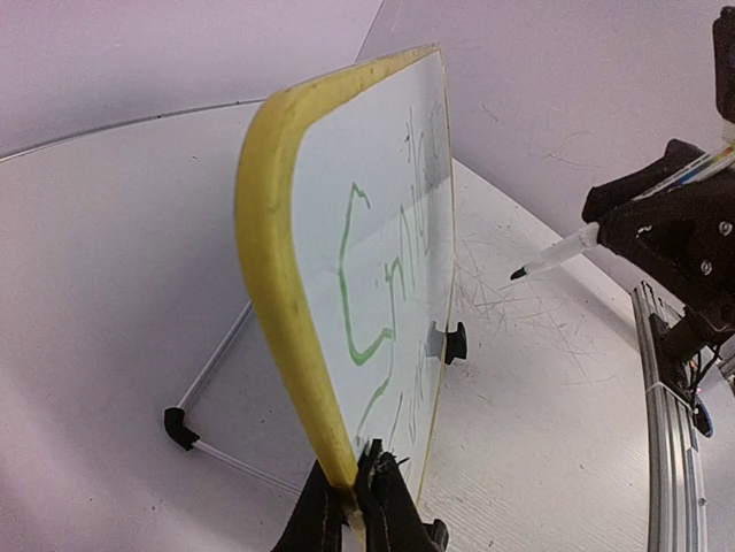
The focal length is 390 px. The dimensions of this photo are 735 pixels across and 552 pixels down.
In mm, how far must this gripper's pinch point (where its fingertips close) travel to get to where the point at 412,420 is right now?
83

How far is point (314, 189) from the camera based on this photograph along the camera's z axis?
0.202 feet

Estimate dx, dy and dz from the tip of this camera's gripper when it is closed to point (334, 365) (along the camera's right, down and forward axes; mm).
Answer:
(-5, -34, -22)

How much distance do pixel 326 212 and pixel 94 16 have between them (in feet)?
1.41

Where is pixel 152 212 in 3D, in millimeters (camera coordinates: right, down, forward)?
(-177, -49, 303)

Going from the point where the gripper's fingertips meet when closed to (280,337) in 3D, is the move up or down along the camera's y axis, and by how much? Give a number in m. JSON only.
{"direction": "up", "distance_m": 0.042}

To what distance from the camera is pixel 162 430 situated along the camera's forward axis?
0.19 meters

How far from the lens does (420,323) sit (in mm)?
181

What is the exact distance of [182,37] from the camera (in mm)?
401

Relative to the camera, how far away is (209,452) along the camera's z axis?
0.621 feet

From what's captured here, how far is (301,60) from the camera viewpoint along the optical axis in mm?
627

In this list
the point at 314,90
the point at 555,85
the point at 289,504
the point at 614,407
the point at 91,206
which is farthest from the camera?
the point at 555,85

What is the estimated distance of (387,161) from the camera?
0.11 m

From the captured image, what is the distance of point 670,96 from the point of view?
490mm

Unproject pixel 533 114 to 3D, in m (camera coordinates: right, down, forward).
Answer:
(0.327, -0.288, 0.640)

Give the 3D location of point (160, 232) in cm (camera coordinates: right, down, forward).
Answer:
(-16.1, -3.0, 29.1)

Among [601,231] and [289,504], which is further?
[289,504]

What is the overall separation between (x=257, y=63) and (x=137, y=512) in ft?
1.97

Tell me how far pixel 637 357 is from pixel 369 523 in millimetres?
578

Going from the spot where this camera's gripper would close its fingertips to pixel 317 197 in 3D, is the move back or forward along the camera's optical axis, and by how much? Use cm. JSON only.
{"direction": "back", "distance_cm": 3.1}

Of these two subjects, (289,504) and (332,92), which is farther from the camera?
(289,504)

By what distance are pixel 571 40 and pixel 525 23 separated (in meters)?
0.09

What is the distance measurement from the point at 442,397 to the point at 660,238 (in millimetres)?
199

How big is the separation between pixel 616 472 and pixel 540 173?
551mm

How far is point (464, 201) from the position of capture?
22.98 inches

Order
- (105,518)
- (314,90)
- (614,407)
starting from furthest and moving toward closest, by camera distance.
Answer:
(614,407) > (105,518) > (314,90)

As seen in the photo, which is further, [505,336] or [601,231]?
[505,336]
